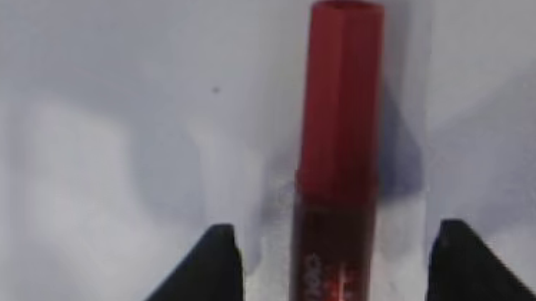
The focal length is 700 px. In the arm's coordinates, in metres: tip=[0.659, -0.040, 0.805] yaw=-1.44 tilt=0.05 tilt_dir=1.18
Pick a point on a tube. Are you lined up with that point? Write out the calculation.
Tube: at (336, 253)
Where the gripper would land: (332, 242)
Gap right in the image ~ 0.000 m
Gap up in the image ~ 0.002 m
Image right, in the arm's axes = (cos(yaw), sin(yaw)) = (cos(-1.44), sin(-1.44)) = (0.130, -0.991)
Image up, in the arm's axes = (-sin(yaw), cos(yaw)) = (0.991, 0.130)
Move = gap right * image right + gap up * image up = 0.000 * (0.130, -0.991) + 0.002 * (0.991, 0.130) = (0.002, 0.000) m
Goal = tip + move = (0.659, -0.040) + (0.002, 0.000) = (0.661, -0.040) m
Length of the move = sqrt(0.002**2 + 0.000**2) = 0.002 m
Lined up (within 0.02 m)? 0.002 < 0.02, so yes
